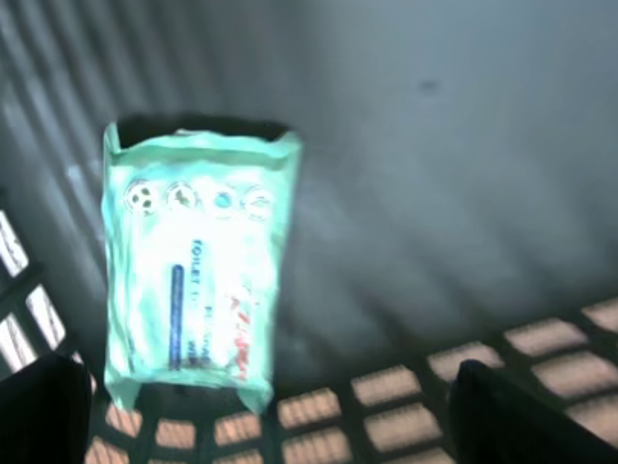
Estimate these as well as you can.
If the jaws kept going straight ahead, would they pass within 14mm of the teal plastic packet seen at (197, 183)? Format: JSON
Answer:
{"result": false}
